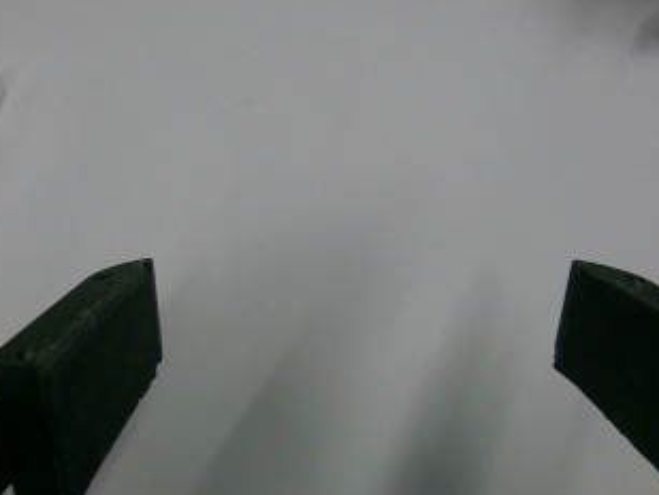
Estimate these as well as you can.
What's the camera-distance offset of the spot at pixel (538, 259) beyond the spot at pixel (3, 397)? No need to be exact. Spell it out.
four inches
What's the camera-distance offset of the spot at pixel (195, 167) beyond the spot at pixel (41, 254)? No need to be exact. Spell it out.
one inch
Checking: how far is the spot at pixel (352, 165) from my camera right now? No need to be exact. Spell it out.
seven inches
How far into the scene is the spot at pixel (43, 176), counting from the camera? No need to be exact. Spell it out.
seven inches
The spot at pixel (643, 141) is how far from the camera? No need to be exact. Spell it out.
eight inches
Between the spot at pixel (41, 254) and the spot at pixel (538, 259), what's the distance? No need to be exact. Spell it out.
seven inches
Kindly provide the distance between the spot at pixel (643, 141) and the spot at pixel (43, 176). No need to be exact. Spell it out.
nine inches
